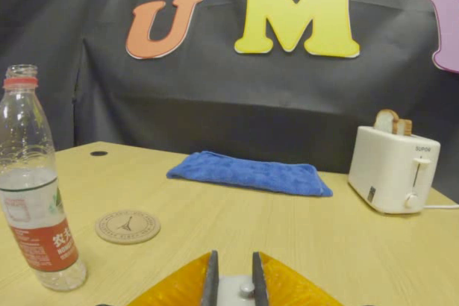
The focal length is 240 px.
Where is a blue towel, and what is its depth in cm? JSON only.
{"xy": [212, 167], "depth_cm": 54.6}
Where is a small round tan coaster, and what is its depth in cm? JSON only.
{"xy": [126, 227], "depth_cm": 28.4}
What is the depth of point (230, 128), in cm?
68.3
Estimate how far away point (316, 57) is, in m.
0.57
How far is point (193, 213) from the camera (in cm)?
35.9
